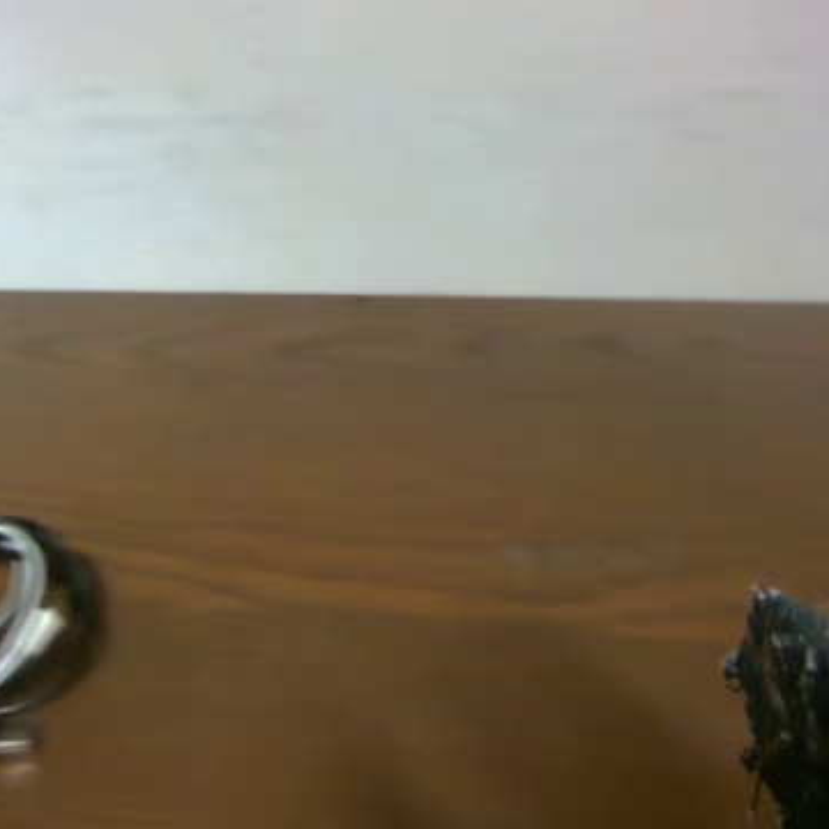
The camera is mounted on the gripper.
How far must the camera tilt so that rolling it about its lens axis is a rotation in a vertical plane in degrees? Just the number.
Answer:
32
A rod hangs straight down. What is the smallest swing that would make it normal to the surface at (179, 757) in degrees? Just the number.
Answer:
0
